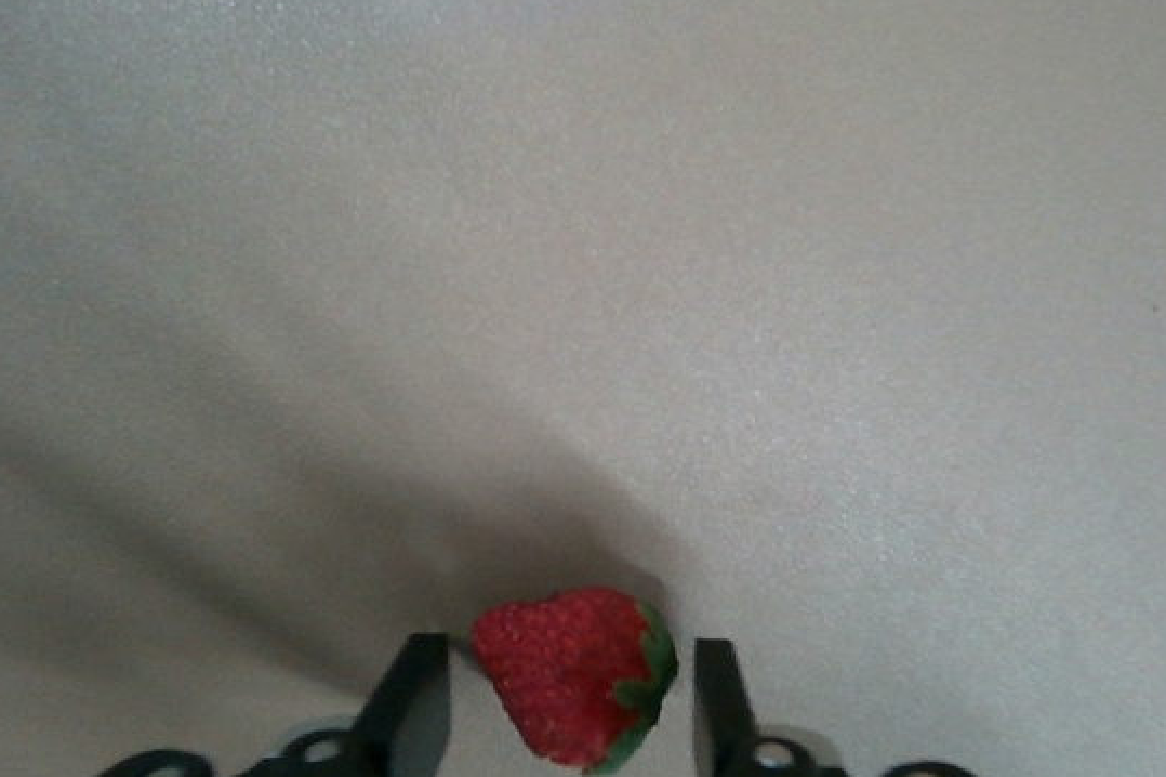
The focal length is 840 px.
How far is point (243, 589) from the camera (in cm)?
15.0
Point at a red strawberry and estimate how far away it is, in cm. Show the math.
Position in the image: (580, 667)
Edges: (508, 715), (664, 626)
Apparent size = √((664 − 508)² + (715 − 626)²) = 180 px
Physical size ≈ 3.0 cm
Distance = focal length × physical size ÷ apparent size = 840 × 3.0 ÷ 180 = 14.0 cm
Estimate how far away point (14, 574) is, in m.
0.143
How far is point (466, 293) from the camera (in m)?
0.148
